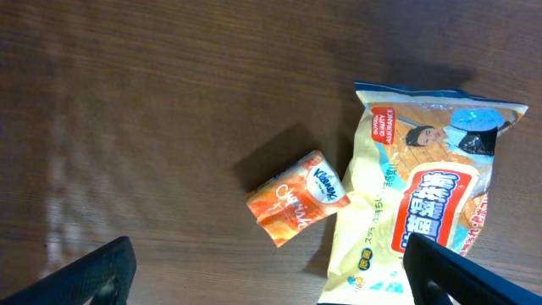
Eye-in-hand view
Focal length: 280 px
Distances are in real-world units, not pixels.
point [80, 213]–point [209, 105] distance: 0.157 meters
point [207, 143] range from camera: 0.244 meters
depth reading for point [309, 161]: 0.226 meters
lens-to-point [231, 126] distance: 0.242 meters
